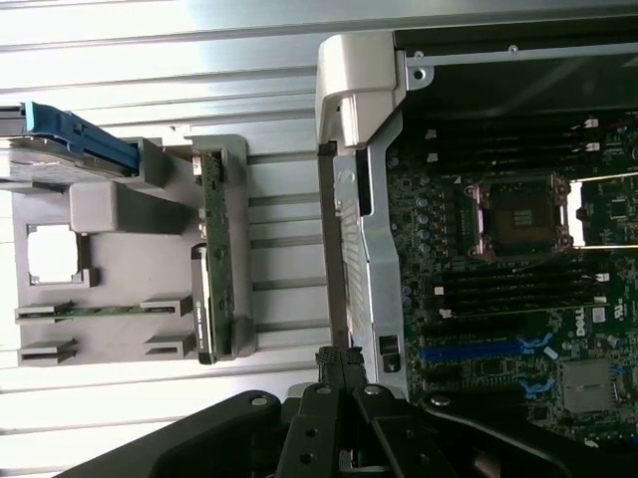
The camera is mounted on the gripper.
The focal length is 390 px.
depth to pixel (184, 39) - 36.5 cm
pixel (344, 87) distance from viewpoint - 20.3 cm
larger camera distance pixel (374, 311) or pixel (543, 175) - Pixel (543, 175)
distance from camera to pixel (505, 293) - 35.2 cm
pixel (20, 461) z distance from camera - 37.5 cm
distance from pixel (344, 87) to pixel (257, 337) - 24.9 cm
distance from pixel (543, 175) to pixel (184, 39) - 35.5 cm
depth reading for pixel (257, 337) - 37.1 cm
